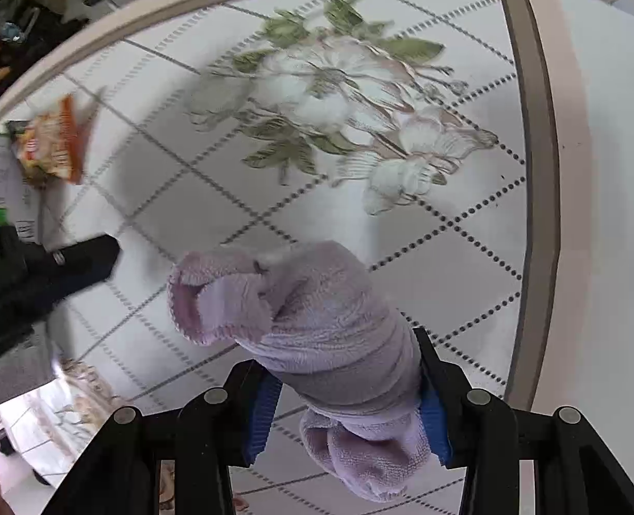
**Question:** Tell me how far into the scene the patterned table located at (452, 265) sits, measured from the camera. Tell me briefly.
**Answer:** Close to 6.5 inches.

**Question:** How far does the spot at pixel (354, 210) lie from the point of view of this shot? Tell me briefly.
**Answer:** 6.8 inches or so.

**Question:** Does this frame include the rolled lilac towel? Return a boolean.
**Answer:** True

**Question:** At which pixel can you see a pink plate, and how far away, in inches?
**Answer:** I don't see the pink plate anywhere in the frame.

